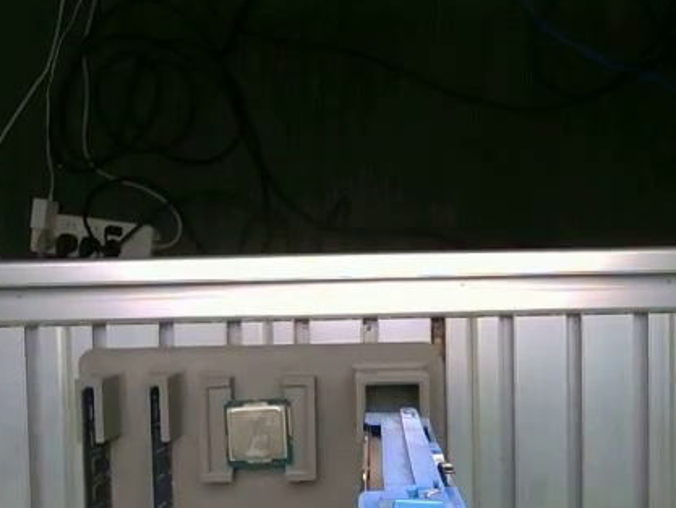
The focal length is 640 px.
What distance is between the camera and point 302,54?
123.1 cm

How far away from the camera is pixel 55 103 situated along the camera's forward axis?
4.127 ft

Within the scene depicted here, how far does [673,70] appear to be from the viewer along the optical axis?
47.13 inches

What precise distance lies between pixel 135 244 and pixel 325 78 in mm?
467

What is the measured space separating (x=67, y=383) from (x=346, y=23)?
39.48 inches

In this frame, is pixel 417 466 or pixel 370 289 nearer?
pixel 417 466

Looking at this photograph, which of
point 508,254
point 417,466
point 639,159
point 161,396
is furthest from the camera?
point 639,159

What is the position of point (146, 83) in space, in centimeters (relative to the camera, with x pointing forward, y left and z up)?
(124.7, 35.4, 31.4)

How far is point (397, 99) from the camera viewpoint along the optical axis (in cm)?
121.7

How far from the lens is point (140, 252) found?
3.998ft

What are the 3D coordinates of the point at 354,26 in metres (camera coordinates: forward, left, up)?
(1.228, -0.032, 0.418)

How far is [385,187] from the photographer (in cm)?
120.8

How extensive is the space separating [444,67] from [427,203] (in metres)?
0.255

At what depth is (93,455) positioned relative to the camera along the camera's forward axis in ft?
1.139

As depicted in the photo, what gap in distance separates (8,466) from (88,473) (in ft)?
0.225

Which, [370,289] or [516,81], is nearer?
[370,289]

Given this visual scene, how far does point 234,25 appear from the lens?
1242 mm
